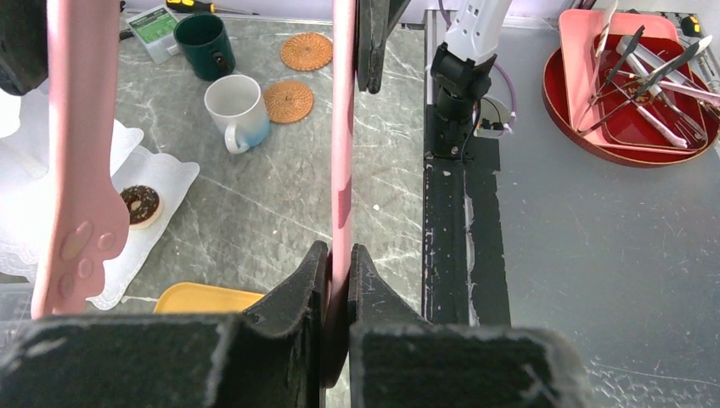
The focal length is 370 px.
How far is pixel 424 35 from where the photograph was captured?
30.16 inches

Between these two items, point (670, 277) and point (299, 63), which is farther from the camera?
point (299, 63)

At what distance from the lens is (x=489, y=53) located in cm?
50.2

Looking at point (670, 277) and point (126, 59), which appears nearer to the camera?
point (670, 277)

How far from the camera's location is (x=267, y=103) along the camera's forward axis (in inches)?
26.35

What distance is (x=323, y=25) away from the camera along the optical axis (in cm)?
77.5

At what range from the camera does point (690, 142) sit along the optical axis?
60.4 centimetres

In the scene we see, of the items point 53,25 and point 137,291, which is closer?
point 53,25

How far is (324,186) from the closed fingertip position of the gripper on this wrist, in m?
0.452

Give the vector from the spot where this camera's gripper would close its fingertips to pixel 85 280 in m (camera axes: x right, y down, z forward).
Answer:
(-0.089, 0.008, -0.024)

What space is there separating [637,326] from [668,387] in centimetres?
7.4

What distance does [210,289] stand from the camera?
1.690 ft

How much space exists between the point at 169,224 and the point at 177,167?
0.310ft

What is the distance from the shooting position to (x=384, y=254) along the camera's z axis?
21.37 inches

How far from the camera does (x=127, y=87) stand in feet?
2.274

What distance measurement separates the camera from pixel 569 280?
0.521 meters

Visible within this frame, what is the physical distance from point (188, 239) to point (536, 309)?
51.3 cm

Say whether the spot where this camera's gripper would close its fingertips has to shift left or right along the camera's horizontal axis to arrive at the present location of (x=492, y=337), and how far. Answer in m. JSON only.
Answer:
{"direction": "right", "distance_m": 0.018}

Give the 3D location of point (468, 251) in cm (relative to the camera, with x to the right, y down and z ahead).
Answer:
(16.1, 6.6, 54.1)

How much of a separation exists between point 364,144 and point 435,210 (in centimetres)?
16.9

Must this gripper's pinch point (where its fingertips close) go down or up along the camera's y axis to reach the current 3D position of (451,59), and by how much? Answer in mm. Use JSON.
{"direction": "up", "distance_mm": 226}

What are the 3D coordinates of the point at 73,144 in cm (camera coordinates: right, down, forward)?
(-8.6, -1.9, 11.0)

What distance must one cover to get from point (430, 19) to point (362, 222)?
0.500 metres

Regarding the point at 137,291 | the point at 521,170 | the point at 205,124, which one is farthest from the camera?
the point at 205,124

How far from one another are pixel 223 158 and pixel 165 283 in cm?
22.0

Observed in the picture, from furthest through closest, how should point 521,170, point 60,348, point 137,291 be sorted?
point 521,170 → point 137,291 → point 60,348

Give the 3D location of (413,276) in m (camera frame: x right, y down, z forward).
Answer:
(0.079, 0.101, 0.528)
